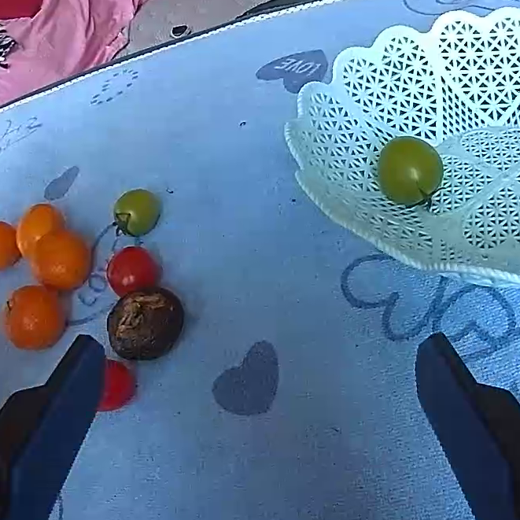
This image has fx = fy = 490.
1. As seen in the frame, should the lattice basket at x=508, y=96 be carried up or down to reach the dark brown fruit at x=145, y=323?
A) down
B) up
A)
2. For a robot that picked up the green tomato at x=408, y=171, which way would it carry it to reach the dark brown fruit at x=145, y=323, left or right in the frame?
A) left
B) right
A)
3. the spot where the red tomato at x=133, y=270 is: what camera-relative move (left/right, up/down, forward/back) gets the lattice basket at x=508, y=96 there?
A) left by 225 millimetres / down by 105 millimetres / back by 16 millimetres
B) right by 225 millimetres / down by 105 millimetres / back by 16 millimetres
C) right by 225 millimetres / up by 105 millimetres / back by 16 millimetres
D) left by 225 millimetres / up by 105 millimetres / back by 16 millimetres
A)
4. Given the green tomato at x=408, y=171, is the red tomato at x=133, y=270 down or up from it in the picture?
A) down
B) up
A)
